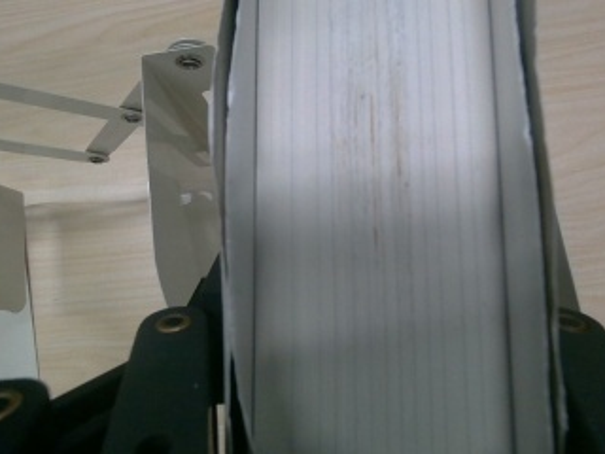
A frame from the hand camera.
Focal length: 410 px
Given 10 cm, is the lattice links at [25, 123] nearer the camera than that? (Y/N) N
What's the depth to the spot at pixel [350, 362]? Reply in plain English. It's 6.3 cm away.
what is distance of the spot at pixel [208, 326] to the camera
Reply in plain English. Its depth is about 8.0 cm.
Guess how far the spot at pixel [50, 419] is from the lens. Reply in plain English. I'd estimate 6.3 cm.
